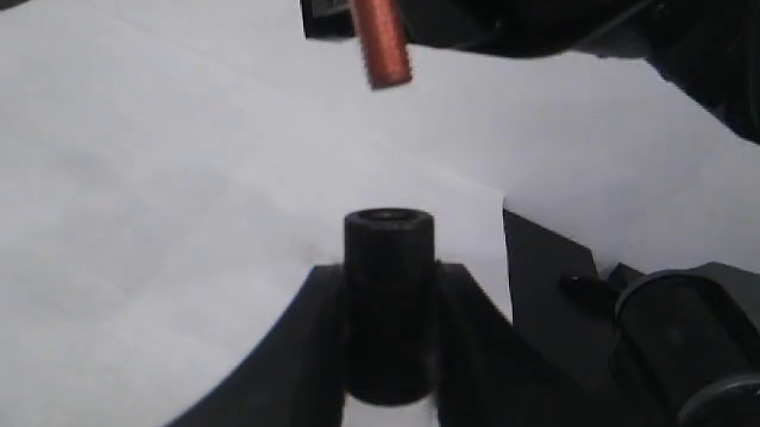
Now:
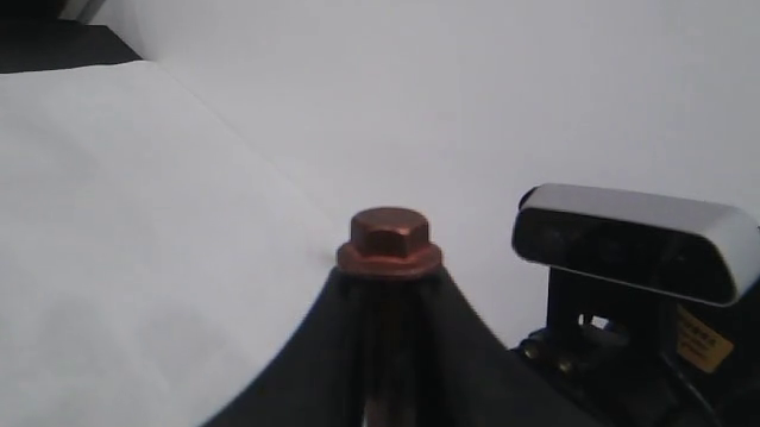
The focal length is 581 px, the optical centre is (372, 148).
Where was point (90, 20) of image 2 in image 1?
out of view
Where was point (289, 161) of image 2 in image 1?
[230, 54]
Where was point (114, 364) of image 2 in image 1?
[55, 291]
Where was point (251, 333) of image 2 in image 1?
[210, 227]
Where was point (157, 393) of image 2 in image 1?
[108, 305]
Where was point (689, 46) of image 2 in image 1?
out of view
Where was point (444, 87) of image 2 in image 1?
out of view
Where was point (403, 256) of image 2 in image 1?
moved
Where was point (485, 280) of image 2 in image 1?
[460, 112]
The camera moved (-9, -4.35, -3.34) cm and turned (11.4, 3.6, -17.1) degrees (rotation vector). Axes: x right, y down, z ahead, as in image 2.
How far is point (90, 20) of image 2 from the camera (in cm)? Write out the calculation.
Same point in image 1: out of view, so can't triangulate
Depth ~ 76.4 cm
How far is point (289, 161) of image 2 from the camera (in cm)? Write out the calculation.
Same point in image 1: (230, 54)
Lens distortion: small
Corrected for the turn = (230, 54) rotated by (-11.4, -3.6, 17.1) degrees = (211, 125)
Shift in x = 211 - 289 = -78 px
Pixels from centre = 211 - 372 = -161 px
Depth = (focal length * move right - pixels from centre * move ahead) / shift = (581 * (-9) - (-161) * (-3.34)) / (-78) = (-5229 - 537.74) / (-78) = -5766.74 / (-78) = 73.9 cm
